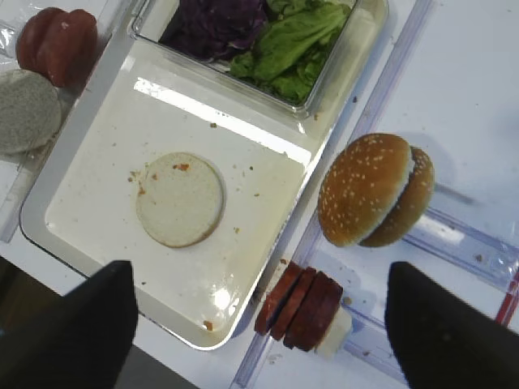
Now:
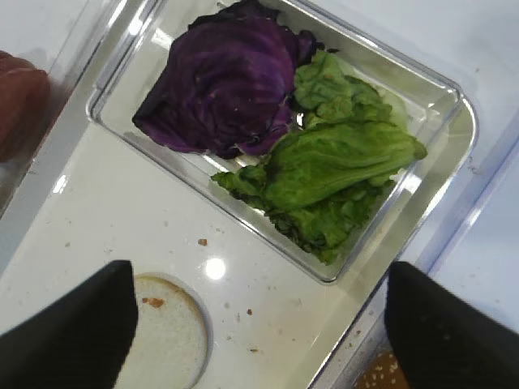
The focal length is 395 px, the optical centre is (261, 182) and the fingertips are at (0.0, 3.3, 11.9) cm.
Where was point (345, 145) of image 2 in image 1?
[301, 23]
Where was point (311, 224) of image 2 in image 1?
[287, 86]
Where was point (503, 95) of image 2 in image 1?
out of view
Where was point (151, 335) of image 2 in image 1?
[181, 190]
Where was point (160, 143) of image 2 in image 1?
[181, 54]
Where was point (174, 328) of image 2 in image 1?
[197, 183]
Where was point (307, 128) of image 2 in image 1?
[277, 21]
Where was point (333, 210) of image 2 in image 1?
[300, 73]
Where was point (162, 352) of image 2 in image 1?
[190, 200]
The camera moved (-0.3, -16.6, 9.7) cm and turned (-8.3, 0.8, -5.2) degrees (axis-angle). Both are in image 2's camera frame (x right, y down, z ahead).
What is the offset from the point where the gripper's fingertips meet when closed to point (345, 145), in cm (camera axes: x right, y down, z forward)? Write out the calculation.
Same point in image 1: (301, 23)
Lens distortion: small
With the camera's turn undone = (301, 23) rotated by (8.3, -0.8, 5.2) degrees = (316, -43)
Shift in y = -43 - 145 = -188 px
Pixels from centre = -43 - 182 = -225 px
Depth = (focal length · move down - pixels from centre · move ahead) / shift = (395 · (-16.6) - (-225) · 9.7) / (-188) = (-6557 - (-2182.5)) / (-188) = -4374.5 / (-188) = 23.3 cm
Right of the camera = (x - centre x) · depth / focal length = (345 - 261) · 23.3 / 395 = 5.0 cm
Down from the camera = (y - centre y) · depth / focal length = (145 - 182) · 23.3 / 395 = -2.2 cm
From the fingertips = (right, down, depth) - fingertips = (5.0, -2.2, 23.3) - (0.0, 3.3, 11.9) = (5.0, -5.5, 11.4) cm
Between the fingers? no
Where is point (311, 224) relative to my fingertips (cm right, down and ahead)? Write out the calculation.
Same point in image 1: (287, 86)
Lens distortion: small
With the camera's turn undone = (287, 86) rotated by (8.3, -0.8, 5.2) degrees = (294, 26)
Shift in y = 26 - 224 = -198 px
Pixels from centre = 26 - 182 = -156 px
Depth = (focal length · move down - pixels from centre · move ahead) / shift = (395 · (-16.6) - (-156) · 9.7) / (-198) = (-6557 - (-1513.2)) / (-198) = -5043.8 / (-198) = 25.5 cm
Right of the camera = (x - centre x) · depth / focal length = (311 - 261) · 25.5 / 395 = 3.2 cm
Down from the camera = (y - centre y) · depth / focal length = (224 - 182) · 25.5 / 395 = 2.7 cm
From the fingertips = (right, down, depth) - fingertips = (3.2, 2.7, 25.5) - (0.0, 3.3, 11.9) = (3.2, -0.6, 13.6) cm
Between the fingers? no
